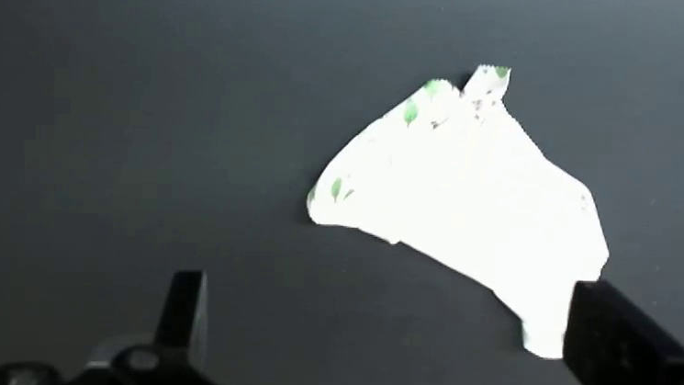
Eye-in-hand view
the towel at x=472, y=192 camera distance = 540 mm
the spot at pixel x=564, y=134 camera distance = 544 mm
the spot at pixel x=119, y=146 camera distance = 522 mm
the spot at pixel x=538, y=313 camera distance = 568 mm
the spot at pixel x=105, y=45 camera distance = 503 mm
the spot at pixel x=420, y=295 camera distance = 568 mm
